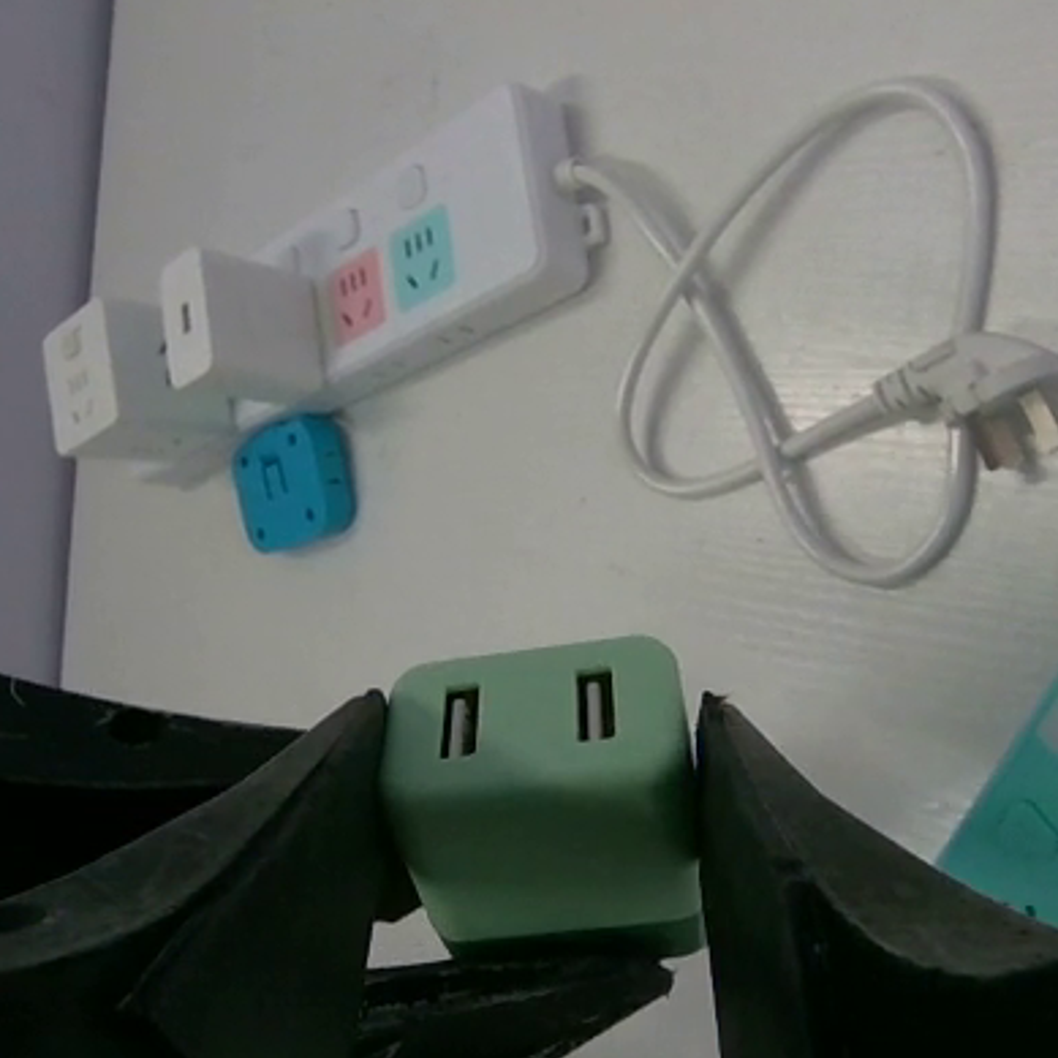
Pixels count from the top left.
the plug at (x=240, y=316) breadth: 62mm.
